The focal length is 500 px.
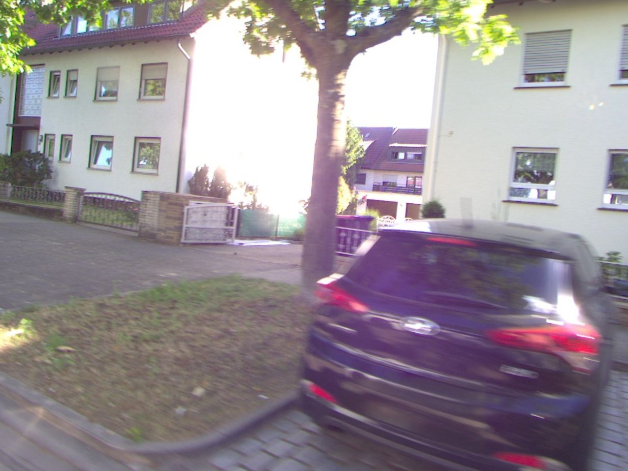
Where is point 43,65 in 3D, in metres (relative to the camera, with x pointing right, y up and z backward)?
(-12.65, 7.68, -23.67)

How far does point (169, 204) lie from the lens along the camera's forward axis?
39.7 ft

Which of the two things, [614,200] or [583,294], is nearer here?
[583,294]

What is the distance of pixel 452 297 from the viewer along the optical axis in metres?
2.54

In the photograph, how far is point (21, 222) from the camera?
13139mm

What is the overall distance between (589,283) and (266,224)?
1305 centimetres

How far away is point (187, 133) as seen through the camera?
61.5ft

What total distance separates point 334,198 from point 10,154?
81.3 ft

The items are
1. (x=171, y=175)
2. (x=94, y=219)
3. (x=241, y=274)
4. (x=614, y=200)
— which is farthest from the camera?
(x=171, y=175)

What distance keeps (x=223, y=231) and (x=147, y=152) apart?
9.13m

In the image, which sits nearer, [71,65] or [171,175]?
[171,175]

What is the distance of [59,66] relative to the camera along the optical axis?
75.4 ft

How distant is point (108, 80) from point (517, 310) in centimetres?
2224

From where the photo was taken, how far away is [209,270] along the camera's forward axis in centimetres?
890

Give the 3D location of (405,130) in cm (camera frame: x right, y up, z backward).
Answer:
(1159, 1267, -6233)

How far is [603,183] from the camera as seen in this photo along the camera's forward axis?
37.4 feet

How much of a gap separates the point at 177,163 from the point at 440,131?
33.6ft

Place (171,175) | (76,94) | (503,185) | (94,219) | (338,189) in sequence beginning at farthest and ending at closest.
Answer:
(76,94)
(171,175)
(94,219)
(503,185)
(338,189)

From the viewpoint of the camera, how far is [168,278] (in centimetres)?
799

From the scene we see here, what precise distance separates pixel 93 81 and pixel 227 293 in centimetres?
1856

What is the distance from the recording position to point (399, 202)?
108ft

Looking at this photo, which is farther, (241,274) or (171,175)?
(171,175)

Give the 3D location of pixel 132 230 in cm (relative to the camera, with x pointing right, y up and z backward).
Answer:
(-494, 14, -1386)
